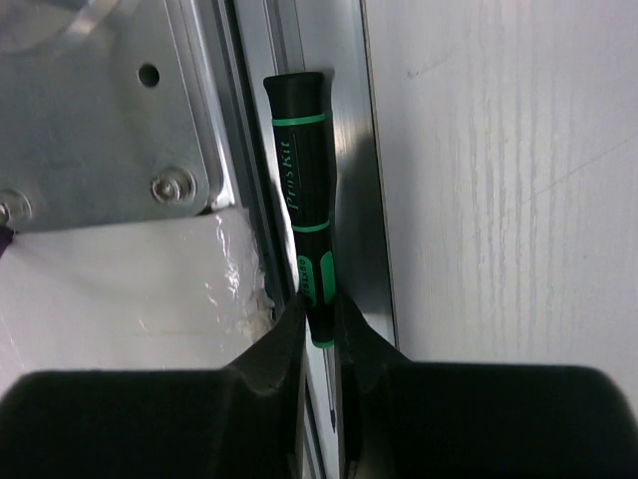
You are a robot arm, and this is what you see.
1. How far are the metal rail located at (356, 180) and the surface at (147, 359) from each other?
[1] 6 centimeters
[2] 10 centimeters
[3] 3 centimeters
2
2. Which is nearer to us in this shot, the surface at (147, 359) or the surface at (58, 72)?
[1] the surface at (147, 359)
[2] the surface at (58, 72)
2
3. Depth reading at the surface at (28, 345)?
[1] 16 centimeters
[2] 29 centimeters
1
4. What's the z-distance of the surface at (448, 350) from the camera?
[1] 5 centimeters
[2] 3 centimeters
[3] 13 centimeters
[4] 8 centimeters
3
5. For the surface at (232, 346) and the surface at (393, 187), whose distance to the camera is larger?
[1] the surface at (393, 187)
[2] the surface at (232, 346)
2
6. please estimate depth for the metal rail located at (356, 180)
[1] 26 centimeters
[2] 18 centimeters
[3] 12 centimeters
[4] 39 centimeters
3
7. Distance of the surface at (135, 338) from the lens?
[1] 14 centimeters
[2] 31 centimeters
1
